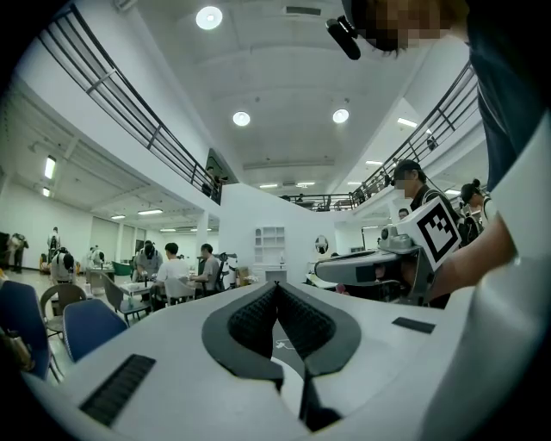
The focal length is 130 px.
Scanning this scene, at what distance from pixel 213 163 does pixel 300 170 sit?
17.236 feet

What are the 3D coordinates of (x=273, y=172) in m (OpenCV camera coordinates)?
(-0.130, -2.989, 8.361)

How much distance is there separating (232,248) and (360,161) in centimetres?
803.7

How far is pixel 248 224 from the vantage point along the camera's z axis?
4.750 meters

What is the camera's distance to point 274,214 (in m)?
4.863

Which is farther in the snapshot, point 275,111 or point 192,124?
point 275,111

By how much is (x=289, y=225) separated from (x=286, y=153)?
4252mm

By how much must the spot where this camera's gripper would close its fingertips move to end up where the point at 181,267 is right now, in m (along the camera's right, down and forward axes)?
(-1.487, 0.733, 1.601)

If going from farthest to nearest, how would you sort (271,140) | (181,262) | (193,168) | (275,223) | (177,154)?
(271,140), (275,223), (193,168), (177,154), (181,262)

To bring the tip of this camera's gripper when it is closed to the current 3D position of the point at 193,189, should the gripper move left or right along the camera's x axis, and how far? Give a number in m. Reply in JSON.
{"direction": "left", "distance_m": 2.352}

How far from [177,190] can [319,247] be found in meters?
4.762

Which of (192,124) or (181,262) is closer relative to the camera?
(181,262)

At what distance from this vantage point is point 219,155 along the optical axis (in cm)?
536.8

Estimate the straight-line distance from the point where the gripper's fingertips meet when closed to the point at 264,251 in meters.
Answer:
4.449

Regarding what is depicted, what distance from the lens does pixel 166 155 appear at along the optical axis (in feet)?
7.920

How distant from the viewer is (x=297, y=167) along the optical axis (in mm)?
7844

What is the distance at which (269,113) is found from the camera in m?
4.360

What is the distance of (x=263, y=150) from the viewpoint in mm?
6406

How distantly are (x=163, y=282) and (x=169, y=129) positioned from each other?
364.4 centimetres

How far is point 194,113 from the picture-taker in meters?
3.188

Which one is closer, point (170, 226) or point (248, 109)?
point (248, 109)

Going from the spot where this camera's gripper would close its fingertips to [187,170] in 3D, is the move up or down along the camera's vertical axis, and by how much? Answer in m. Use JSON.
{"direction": "up", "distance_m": 1.459}

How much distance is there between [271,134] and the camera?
213.87 inches

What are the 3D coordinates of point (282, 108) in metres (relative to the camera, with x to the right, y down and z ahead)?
(0.293, -4.236, 4.188)

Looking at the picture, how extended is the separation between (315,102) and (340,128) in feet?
5.831

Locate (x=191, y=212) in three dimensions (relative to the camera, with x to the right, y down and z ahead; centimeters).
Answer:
(-323.0, -20.3, 451.0)

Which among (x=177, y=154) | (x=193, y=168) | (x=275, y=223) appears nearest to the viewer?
(x=177, y=154)
